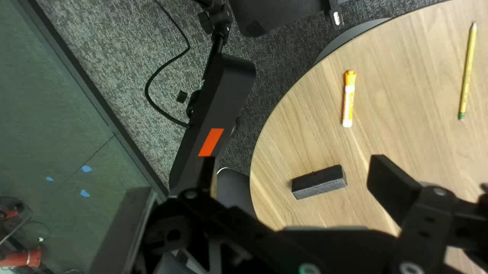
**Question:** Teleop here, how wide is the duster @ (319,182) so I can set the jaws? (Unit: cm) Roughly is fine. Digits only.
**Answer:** 6

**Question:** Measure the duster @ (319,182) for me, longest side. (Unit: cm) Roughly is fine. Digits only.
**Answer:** 13

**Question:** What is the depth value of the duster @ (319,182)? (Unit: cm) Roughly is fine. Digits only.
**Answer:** 67

